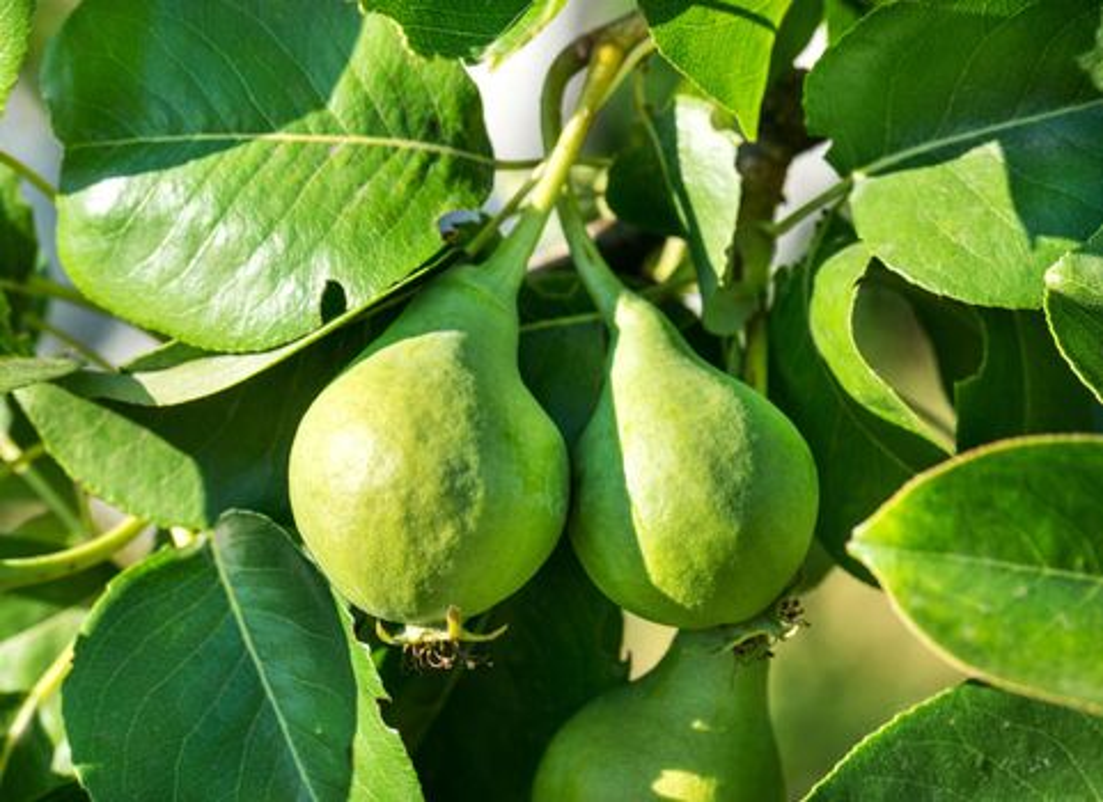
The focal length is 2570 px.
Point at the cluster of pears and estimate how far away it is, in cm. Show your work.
Position in the image: (501, 464)
Endpoints: (299, 436), (812, 496)
Size in the image = sqrt((812 - 299)^2 + (496 - 436)^2) = 516 px
True size ≈ 7.0 cm
Depth = focal length * true size / size in the image = 2570 * 7.0 / 516 = 34.9 cm
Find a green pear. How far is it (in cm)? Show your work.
Position in the image: (684, 475)
Endpoints: (569, 214), (734, 622)
Size in the image = sqrt((734 - 569)^2 + (622 - 214)^2) = 440 px
True size ≈ 6.0 cm
Depth = focal length * true size / size in the image = 2570 * 6.0 / 440 = 35.0 cm
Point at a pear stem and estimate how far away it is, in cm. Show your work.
Position in the image: (567, 145)
Endpoints: (498, 285), (629, 17)
Size in the image = sqrt((629 - 498)^2 + (285 - 17)^2) = 298 px
True size ≈ 4.5 cm
Depth = focal length * true size / size in the image = 2570 * 4.5 / 298 = 38.8 cm
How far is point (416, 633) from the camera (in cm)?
35.7
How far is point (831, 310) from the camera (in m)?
0.38
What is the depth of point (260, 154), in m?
0.38
